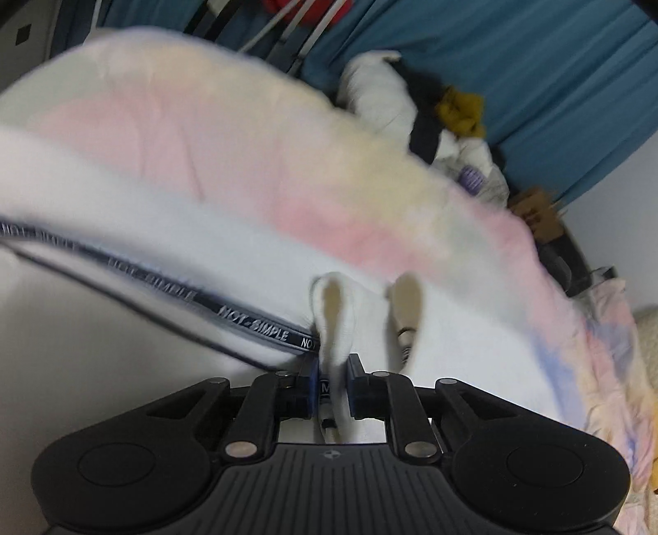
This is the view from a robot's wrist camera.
1. Is the spot at (153, 126) further back in the scene than the spot at (589, 190)? Reply YES or NO.
NO.
2. How far into the scene is the spot at (253, 72), counting from the camera, in inches?
11.2 inches.
3. Say how much deeper the spot at (576, 262) sits than the spot at (510, 76). Give it in inches.
11.0 inches.
4. From where this photo was taken, how far away is the spot at (464, 63), in inches?
41.3 inches.
5. Depth of the spot at (362, 138) from the viewer, in inches?
14.7 inches.
